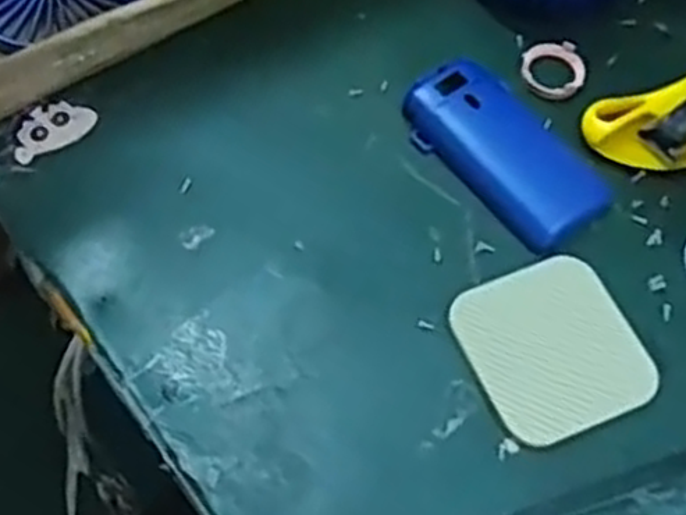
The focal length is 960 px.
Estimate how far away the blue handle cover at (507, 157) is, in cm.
41.8
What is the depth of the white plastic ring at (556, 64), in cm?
44.5
